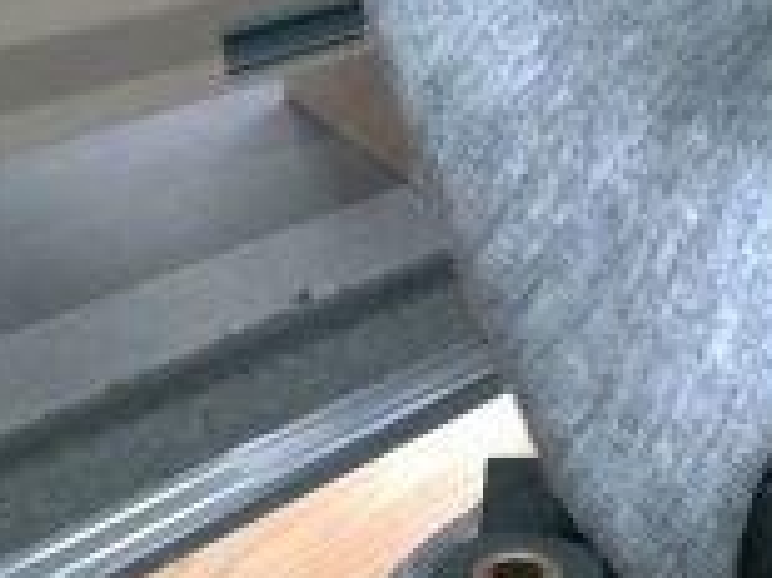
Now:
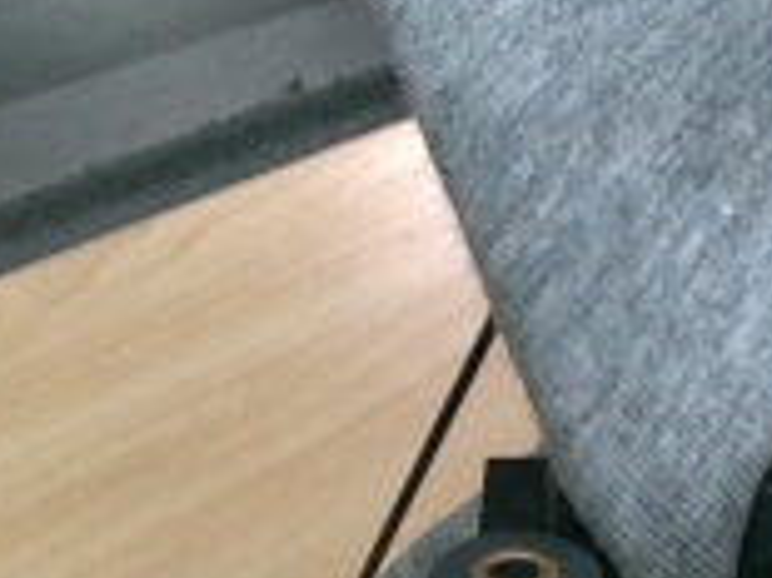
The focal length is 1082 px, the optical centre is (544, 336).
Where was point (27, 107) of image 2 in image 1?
[53, 326]
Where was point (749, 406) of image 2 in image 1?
moved
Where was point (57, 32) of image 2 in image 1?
[81, 252]
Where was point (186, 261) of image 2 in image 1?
out of view
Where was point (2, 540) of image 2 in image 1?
out of view
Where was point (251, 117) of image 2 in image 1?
[263, 329]
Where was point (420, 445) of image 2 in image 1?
out of view
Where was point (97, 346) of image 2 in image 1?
out of view
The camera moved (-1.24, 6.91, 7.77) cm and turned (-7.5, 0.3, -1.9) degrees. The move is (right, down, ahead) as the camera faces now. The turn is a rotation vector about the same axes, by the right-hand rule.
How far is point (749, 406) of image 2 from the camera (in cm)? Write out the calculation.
In image 1: it moved, so can't triangulate
Depth ~ 8.3 cm
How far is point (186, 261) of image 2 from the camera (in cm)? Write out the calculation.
In image 1: out of view, so can't triangulate
Depth ~ 37.4 cm
